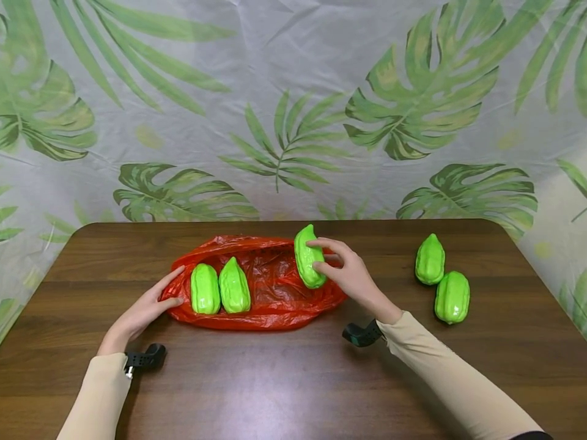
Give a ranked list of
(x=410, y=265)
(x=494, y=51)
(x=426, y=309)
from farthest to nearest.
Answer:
(x=410, y=265) > (x=426, y=309) > (x=494, y=51)

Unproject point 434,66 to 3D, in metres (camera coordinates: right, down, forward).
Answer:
(0.200, -0.243, 0.425)

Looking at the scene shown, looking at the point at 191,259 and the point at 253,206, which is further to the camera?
the point at 253,206

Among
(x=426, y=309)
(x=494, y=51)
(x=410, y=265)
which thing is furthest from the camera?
(x=410, y=265)

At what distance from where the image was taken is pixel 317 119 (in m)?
0.472

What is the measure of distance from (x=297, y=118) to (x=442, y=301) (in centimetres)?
42.8

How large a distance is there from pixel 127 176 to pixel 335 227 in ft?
1.587

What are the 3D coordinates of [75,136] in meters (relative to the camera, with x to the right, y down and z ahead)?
(-0.369, -0.157, 0.496)

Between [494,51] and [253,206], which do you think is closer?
[494,51]

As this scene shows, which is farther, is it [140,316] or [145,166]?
[145,166]

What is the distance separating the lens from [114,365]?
0.394 meters

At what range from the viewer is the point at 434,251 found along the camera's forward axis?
0.593 metres

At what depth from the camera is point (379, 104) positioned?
456mm

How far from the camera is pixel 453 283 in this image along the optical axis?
1.769 ft

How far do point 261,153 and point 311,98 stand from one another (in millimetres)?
137

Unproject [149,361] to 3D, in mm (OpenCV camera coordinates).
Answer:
(-216, 235, 439)

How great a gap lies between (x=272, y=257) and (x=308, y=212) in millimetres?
153

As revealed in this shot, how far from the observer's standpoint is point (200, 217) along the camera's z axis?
682mm

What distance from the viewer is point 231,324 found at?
49.2cm

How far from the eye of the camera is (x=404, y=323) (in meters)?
0.387

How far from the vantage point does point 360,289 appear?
1.355ft

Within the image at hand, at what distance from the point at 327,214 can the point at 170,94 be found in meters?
0.413

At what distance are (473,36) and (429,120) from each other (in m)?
0.131
